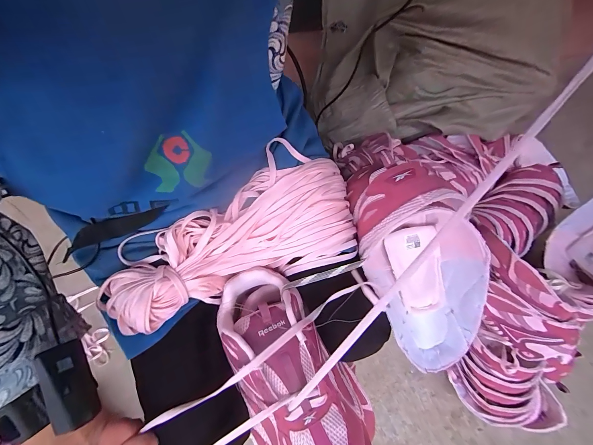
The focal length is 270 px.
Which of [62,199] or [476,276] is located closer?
[62,199]

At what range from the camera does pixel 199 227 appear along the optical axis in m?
0.334

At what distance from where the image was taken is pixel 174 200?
0.291m

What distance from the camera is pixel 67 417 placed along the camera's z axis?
0.220m

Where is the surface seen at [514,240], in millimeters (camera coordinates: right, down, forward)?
(500, 42, 612)

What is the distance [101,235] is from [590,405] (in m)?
1.289

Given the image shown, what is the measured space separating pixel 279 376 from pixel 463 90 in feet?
2.435

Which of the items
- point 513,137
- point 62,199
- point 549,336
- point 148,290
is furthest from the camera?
point 513,137

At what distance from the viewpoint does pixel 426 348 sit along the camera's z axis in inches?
16.04

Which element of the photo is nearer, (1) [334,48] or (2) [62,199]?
(2) [62,199]

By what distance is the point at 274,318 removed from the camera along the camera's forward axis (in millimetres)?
327

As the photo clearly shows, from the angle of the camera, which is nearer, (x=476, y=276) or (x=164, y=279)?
(x=164, y=279)

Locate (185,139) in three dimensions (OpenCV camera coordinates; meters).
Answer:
(-0.103, -0.077, 0.246)

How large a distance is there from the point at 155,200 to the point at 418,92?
657mm

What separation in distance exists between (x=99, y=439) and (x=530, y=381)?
0.749m

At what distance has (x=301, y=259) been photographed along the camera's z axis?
1.155 feet

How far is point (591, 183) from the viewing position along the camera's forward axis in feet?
2.932

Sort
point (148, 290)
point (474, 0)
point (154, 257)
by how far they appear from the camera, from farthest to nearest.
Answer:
point (474, 0), point (154, 257), point (148, 290)

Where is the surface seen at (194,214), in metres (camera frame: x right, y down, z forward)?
(-0.124, -0.010, 0.324)

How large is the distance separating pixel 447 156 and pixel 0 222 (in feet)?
2.696

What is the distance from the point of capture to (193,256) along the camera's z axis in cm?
32.6

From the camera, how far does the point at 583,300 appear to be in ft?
1.849

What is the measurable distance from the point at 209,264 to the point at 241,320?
0.078m
